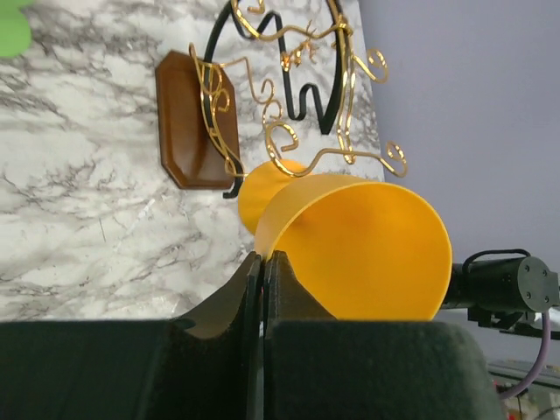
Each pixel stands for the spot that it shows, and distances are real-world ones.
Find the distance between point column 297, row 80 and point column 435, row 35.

Approximately 39.4 cm.

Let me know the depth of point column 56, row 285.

Approximately 40.3 cm.

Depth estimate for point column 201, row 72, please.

Approximately 53.0 cm.

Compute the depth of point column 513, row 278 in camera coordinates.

Approximately 34.5 cm.

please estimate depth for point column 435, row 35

Approximately 83.7 cm.

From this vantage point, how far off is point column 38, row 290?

Approximately 39.1 cm.

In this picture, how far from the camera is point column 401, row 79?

Approximately 90.8 cm.

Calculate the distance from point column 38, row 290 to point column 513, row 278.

Approximately 51.9 cm.

